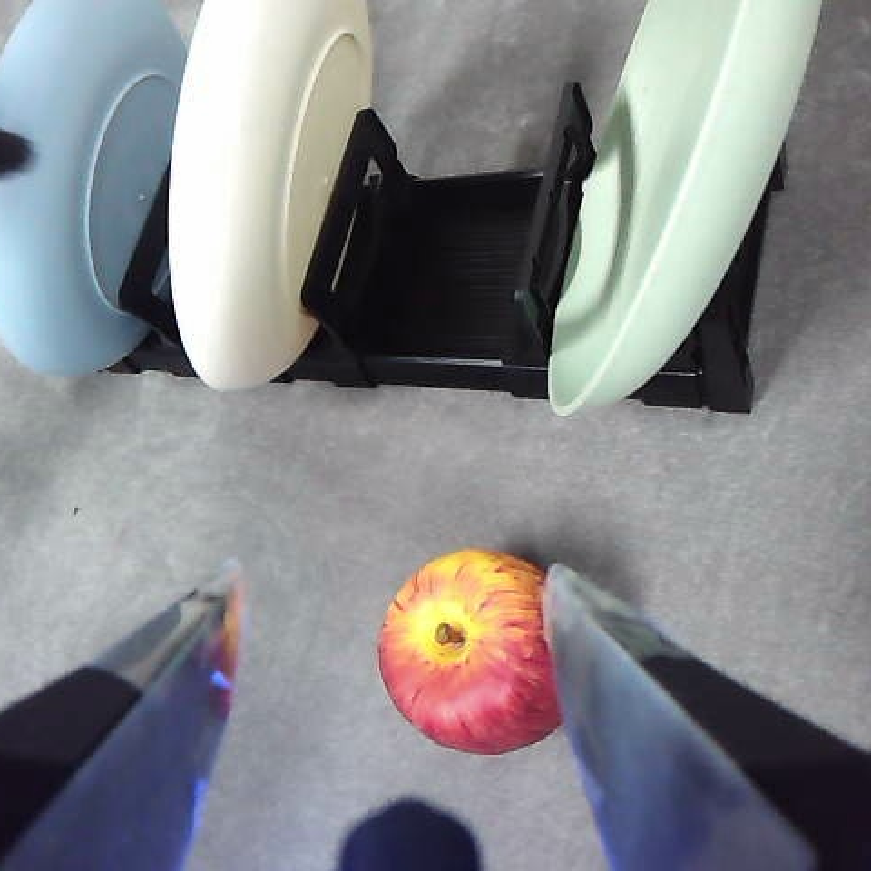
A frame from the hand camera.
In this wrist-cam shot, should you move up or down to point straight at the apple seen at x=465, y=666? down
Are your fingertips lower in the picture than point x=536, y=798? no
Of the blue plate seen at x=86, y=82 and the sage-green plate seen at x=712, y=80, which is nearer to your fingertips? the sage-green plate
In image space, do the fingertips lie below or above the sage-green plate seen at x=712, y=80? below
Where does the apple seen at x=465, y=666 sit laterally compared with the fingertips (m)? 0.023 m to the right
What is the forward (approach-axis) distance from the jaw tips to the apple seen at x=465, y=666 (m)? 0.113 m
